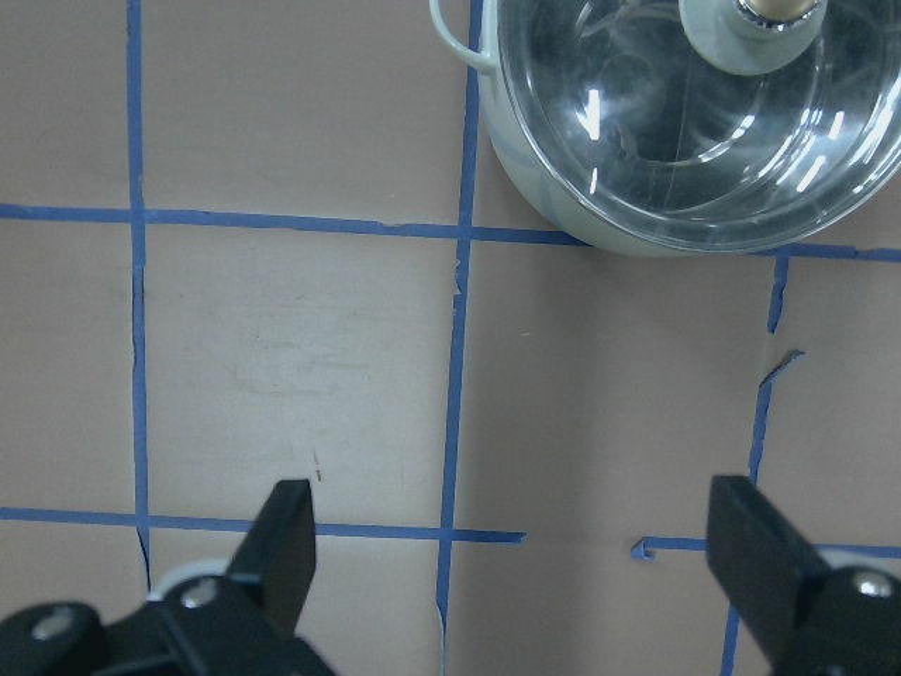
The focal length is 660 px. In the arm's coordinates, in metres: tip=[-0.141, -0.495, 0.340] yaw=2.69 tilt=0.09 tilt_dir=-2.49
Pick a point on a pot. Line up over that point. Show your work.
Pot: pixel (662, 127)
Going straight down, the gripper lands at: (470, 329)
Offset right in the picture ≈ 0.123 m
Offset up in the picture ≈ 0.136 m
Picture right, in the arm's axes = (cos(yaw), sin(yaw)) = (cos(2.69), sin(2.69)) = (-0.900, 0.436)
Picture up, in the arm's axes = (-sin(yaw), cos(yaw)) = (-0.436, -0.900)
Move = offset right × picture right + offset up × picture up = 0.123 × (-0.900, 0.436) + 0.136 × (-0.436, -0.900) = (-0.170, -0.069) m
Target = tip + move = (-0.141, -0.495) + (-0.170, -0.069) = (-0.311, -0.564) m
Length of the move = √((-0.170)² + (-0.069)²) = 0.183 m
Lined up before the move (within 0.02 m)? 0.183 ≥ 0.02, so no
